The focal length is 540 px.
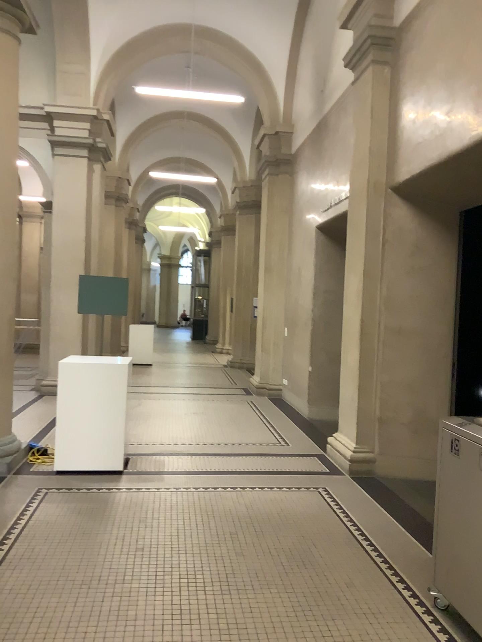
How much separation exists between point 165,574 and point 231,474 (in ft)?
6.13

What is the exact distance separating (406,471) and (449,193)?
254cm

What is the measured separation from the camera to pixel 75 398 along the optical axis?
4824 mm

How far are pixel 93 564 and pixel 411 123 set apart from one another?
4186 mm

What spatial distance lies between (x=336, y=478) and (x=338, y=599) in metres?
2.01

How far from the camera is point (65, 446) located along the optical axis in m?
4.82

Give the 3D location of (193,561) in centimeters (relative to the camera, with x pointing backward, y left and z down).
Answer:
(-320, 28, 148)

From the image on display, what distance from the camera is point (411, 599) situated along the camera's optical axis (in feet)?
9.44

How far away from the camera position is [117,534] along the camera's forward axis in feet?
11.6

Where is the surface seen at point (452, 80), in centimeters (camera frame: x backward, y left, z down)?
(-395, -156, -173)

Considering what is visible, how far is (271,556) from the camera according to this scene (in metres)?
3.32

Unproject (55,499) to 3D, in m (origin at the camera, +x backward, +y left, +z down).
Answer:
(-4.10, 1.42, 1.42)

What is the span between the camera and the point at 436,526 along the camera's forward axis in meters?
2.82

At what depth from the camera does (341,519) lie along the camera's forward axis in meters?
3.94

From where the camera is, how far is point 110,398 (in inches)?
190

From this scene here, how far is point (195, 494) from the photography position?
4.35 meters
